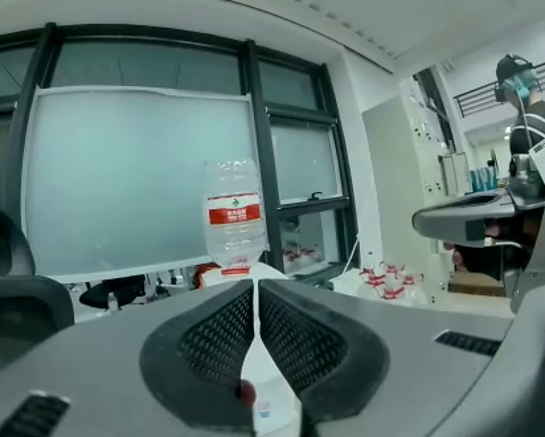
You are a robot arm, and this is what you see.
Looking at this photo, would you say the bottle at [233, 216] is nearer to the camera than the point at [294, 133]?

yes

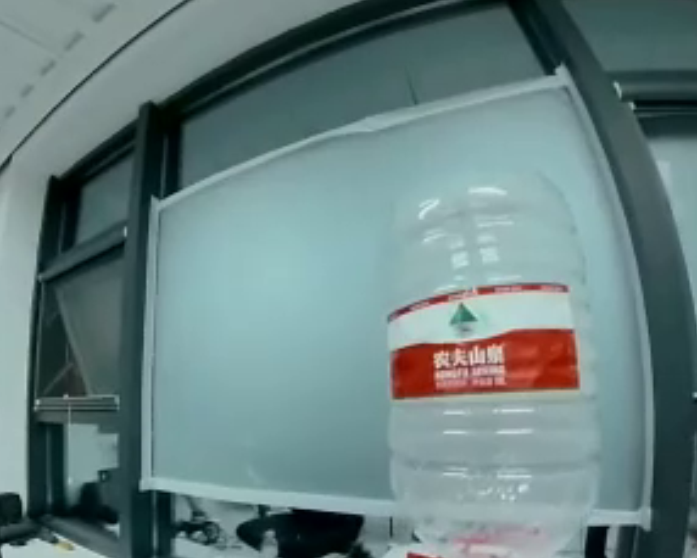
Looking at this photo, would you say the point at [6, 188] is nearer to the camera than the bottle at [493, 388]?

no

